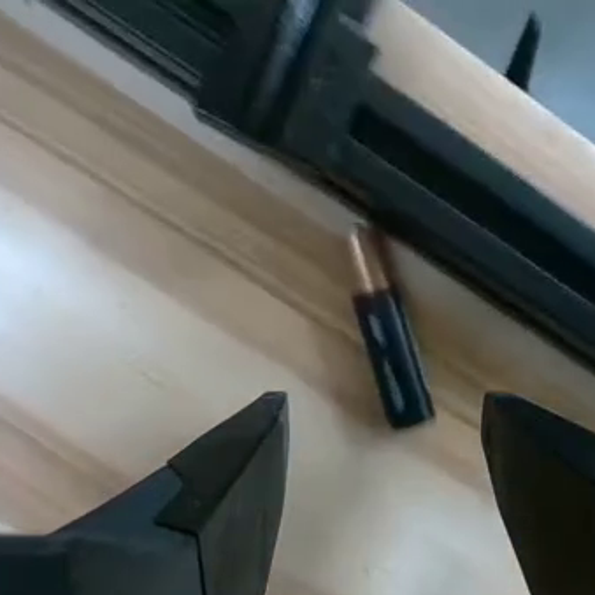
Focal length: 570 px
The lateral correction needed for the black frame rail at (x=265, y=58) is to the left.
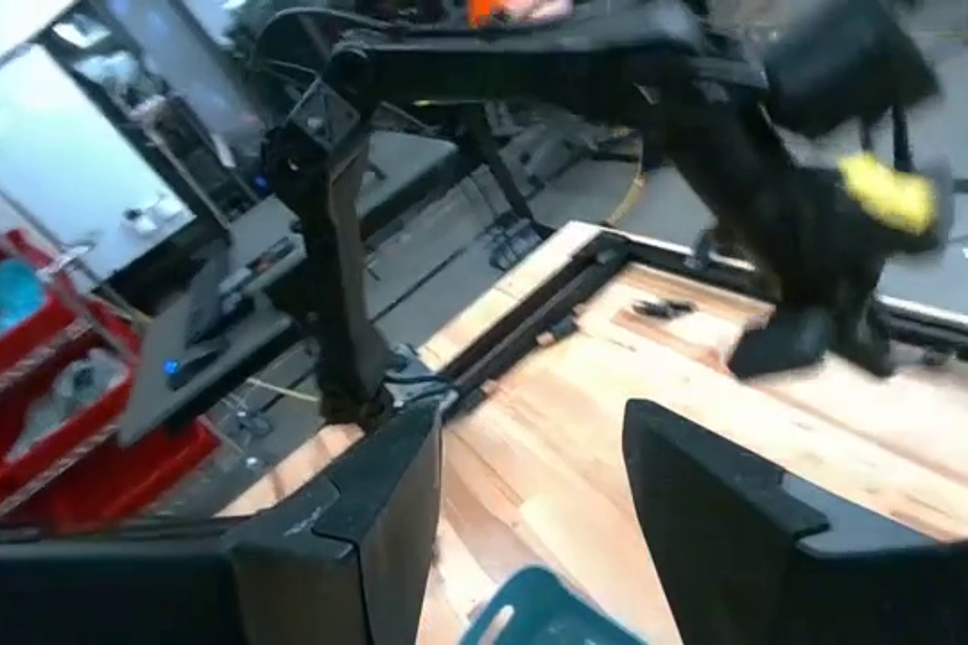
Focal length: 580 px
The lateral correction needed for the teal bin at (x=553, y=619) is to the right.
